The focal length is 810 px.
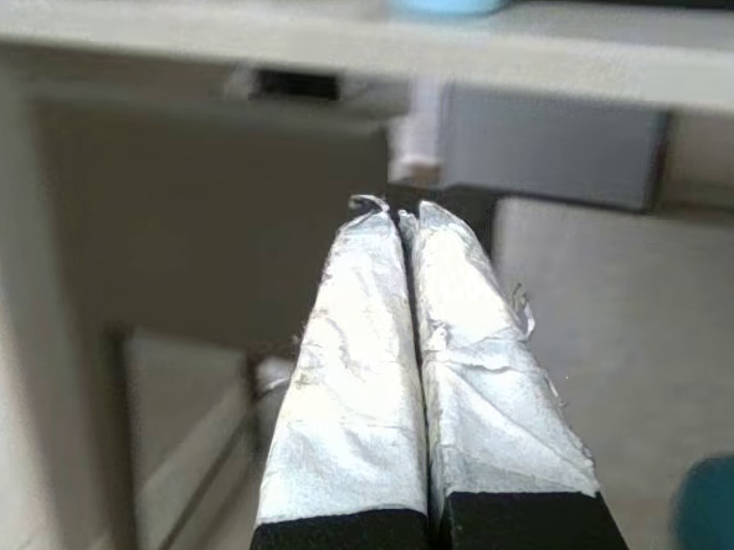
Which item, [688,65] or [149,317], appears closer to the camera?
[688,65]

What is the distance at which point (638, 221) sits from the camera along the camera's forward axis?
2.25 meters

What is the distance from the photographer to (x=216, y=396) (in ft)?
5.04

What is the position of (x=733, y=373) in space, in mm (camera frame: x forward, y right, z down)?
(1651, 735, 198)

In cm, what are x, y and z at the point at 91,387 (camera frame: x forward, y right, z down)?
(86.3, -30.2, 12.3)

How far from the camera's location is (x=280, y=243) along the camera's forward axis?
2.233 ft

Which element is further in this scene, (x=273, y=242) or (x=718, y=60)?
(x=273, y=242)

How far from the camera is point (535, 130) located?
232.9cm

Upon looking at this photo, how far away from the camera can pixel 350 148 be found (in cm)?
61.4

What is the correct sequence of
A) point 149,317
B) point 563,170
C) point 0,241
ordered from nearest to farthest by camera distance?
1. point 149,317
2. point 0,241
3. point 563,170

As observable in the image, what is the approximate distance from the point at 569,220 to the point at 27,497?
162.1 centimetres

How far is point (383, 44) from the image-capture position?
0.63m

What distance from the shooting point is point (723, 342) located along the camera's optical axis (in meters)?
1.75

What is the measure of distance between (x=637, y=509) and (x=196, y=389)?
78.1cm

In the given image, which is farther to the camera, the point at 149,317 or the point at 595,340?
the point at 595,340

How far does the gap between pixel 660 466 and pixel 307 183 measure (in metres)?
1.03

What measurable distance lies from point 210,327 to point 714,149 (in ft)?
6.32

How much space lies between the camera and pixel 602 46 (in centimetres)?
58.1

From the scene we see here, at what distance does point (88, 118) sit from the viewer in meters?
0.69

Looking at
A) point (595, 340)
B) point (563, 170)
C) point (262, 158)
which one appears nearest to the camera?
point (262, 158)

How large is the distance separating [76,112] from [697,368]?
1385 millimetres

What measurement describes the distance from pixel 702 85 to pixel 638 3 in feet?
0.59

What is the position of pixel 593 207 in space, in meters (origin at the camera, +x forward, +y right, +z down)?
(2.338, 0.641, -0.191)
